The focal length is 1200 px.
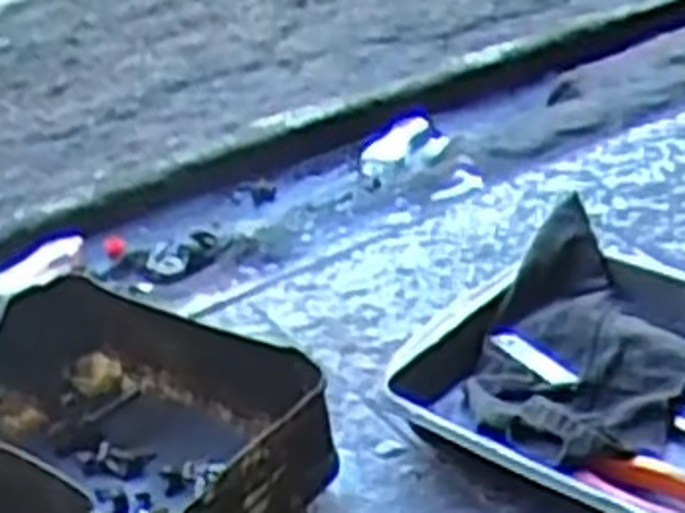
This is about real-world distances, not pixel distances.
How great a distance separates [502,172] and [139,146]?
458mm

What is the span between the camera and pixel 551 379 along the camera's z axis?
837 millimetres

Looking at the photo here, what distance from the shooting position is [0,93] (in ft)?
5.444

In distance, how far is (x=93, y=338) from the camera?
0.918 metres

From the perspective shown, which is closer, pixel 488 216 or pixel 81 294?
pixel 81 294

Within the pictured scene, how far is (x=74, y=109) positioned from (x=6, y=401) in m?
0.716

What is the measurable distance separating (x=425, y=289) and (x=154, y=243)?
0.351 metres

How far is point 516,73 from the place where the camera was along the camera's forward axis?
4.912ft

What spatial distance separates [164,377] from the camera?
899 millimetres

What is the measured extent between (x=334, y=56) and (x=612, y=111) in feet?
1.451

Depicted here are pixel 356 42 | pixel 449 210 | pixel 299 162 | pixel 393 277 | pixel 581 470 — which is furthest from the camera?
pixel 356 42

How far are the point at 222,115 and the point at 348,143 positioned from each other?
6.74 inches

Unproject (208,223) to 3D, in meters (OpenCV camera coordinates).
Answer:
(-0.138, -0.034, 1.274)

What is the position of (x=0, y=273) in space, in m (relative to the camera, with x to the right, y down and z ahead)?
(-0.334, 0.017, 1.227)

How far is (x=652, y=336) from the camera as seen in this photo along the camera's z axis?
2.750 feet

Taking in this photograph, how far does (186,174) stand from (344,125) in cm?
19.0

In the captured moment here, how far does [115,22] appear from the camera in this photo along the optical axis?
187.8 centimetres

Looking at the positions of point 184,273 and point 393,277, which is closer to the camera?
point 393,277

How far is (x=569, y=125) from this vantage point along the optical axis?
1272mm

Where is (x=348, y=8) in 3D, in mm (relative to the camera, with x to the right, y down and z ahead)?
(9, -358, 1748)

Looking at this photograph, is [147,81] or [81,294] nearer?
[81,294]

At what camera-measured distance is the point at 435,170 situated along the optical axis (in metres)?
1.229

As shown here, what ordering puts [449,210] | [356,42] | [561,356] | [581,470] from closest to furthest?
[581,470] < [561,356] < [449,210] < [356,42]
